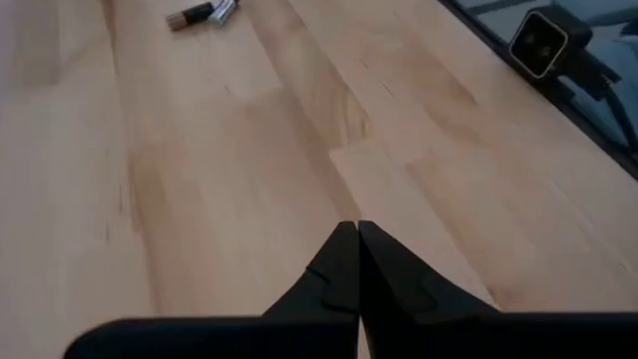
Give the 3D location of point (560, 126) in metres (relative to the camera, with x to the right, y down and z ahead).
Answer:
(0.195, -0.043, 0.295)

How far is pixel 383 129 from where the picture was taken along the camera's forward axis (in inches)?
11.63

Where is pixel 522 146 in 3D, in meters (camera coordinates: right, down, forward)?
(0.157, -0.026, 0.284)

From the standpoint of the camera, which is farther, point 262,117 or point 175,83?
point 175,83

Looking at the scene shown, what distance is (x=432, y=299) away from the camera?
6.2cm

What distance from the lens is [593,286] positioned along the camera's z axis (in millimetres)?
220

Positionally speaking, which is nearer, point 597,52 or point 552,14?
point 552,14

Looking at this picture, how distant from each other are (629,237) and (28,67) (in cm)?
50.3

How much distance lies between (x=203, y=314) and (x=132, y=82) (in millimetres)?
222

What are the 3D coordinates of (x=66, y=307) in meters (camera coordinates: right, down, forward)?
(-0.147, 0.075, 0.220)

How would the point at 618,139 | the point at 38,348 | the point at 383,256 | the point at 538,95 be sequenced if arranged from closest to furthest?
the point at 383,256
the point at 38,348
the point at 618,139
the point at 538,95

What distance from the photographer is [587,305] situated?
0.703 ft

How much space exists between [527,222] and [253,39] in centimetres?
28.8

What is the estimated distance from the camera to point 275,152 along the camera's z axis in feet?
0.928

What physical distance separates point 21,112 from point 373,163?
0.960 feet

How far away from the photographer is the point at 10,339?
0.690 feet

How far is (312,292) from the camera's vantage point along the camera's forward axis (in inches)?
2.56

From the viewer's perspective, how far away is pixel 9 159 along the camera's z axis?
28.3 centimetres

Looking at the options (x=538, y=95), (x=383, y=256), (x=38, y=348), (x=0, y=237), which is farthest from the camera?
(x=538, y=95)

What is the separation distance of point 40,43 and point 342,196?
33.9cm

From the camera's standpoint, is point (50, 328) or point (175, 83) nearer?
point (50, 328)

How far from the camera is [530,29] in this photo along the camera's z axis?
0.302m

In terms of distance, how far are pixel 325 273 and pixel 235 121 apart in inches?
9.77
